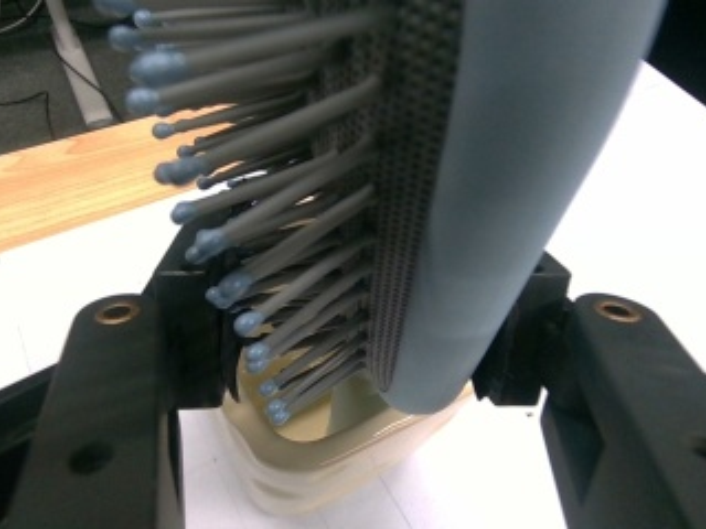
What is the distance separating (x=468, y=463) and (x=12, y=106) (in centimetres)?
141.9

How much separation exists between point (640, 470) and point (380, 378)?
0.05m

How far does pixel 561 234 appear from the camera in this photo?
316 mm

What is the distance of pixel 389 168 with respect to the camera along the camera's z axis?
67 millimetres

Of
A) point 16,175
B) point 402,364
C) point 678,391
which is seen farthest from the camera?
point 16,175

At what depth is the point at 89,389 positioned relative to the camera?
0.06 m

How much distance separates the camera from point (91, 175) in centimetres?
30.3

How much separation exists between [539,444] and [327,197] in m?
0.21

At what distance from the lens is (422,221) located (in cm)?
6.7

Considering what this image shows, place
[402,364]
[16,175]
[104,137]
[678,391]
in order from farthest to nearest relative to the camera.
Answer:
1. [104,137]
2. [16,175]
3. [402,364]
4. [678,391]

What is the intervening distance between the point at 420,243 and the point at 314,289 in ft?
0.07

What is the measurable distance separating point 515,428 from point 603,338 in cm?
18.3

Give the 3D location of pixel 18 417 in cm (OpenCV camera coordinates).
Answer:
(-4.9, 2.2, 6.6)

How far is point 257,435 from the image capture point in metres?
0.11

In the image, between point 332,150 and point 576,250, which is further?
point 576,250

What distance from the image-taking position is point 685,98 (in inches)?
16.42

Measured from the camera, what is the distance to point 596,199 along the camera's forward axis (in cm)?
33.9

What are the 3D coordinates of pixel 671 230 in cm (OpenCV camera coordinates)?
(21.2, -2.3, 33.4)

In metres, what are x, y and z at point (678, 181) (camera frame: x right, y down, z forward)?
(0.233, -0.060, 0.360)

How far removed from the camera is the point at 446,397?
0.10m

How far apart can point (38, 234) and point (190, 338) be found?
251mm

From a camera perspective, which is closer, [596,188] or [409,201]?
[409,201]

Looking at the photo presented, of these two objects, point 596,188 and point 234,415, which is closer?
point 234,415
